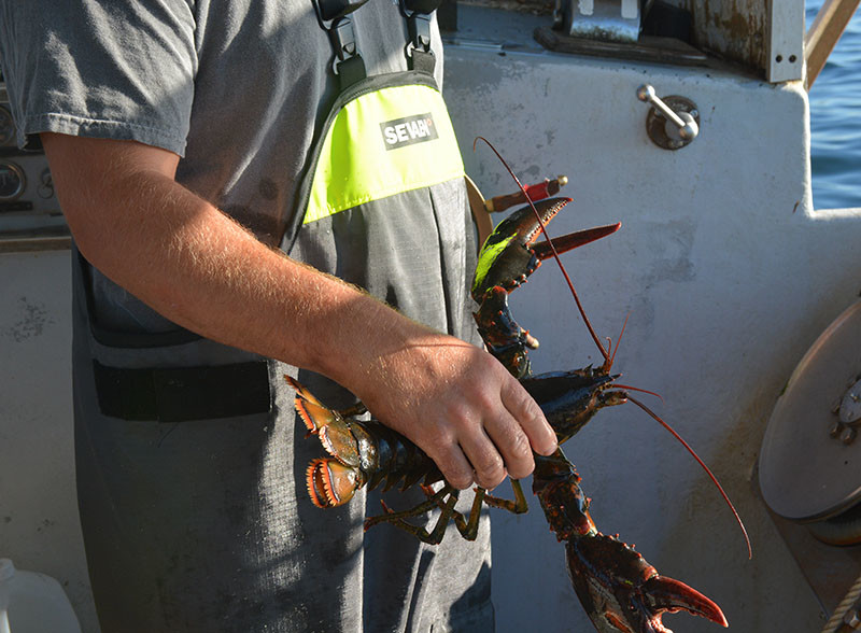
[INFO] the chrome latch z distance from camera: 1.4 m
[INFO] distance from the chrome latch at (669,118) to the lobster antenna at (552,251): 0.3 m
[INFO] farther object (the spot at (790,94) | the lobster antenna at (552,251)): The spot at (790,94)
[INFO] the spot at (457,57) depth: 1.4 m
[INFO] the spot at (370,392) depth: 1.0 m
